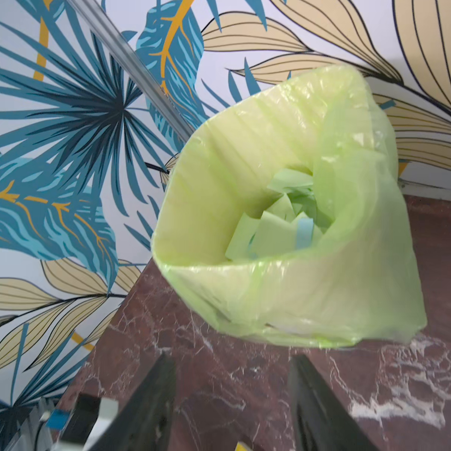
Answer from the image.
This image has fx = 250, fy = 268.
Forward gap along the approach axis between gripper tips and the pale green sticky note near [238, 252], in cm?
Roughly 22.7 centimeters.
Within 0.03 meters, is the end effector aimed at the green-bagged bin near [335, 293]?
no
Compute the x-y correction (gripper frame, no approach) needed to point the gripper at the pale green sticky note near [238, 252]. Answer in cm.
Right 0.7 centimeters / down 10.1 centimeters.
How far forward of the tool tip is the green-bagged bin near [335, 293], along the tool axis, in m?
0.071 meters.
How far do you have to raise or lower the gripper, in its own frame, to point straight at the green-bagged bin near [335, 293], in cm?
Down 2.9 centimeters.
